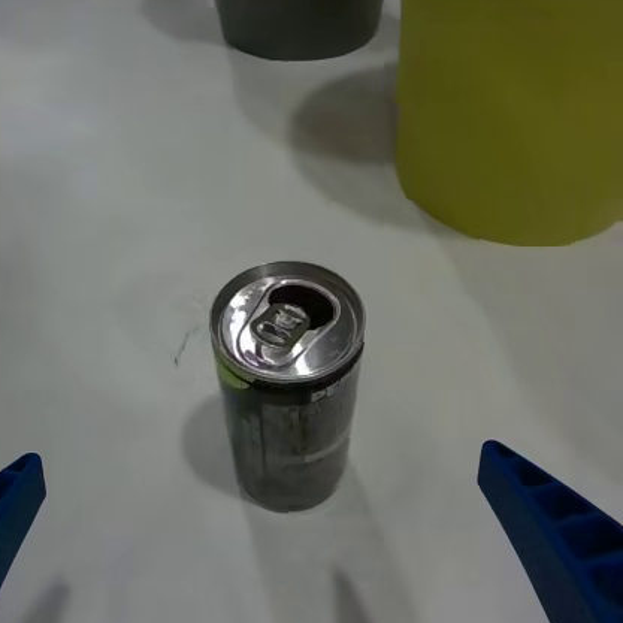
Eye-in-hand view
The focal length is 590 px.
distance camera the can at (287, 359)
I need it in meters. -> About 0.187 meters.
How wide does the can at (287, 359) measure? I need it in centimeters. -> About 4.6 centimeters.
